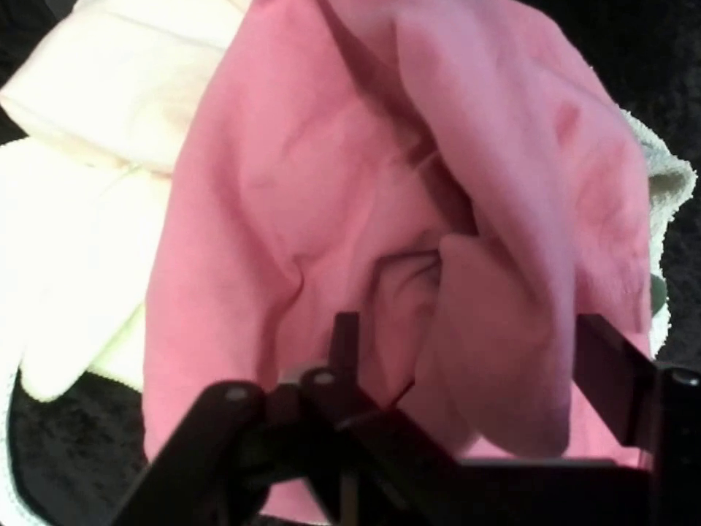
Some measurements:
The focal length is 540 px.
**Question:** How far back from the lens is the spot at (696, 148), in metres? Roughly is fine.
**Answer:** 0.29

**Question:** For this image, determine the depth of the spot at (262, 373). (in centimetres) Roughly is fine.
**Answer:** 19

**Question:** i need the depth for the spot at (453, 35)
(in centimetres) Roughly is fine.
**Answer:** 15

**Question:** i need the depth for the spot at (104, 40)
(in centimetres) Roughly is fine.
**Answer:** 24

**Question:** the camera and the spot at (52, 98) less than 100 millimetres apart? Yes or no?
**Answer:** no

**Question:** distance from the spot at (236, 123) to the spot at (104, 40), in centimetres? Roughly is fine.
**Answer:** 10

